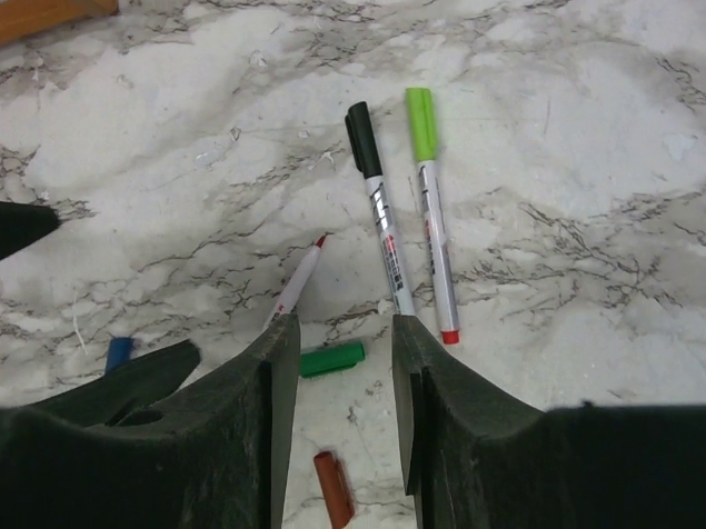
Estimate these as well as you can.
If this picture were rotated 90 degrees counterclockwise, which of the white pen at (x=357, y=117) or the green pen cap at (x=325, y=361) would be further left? The white pen.
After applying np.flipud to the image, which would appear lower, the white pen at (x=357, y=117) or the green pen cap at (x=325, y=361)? The white pen.
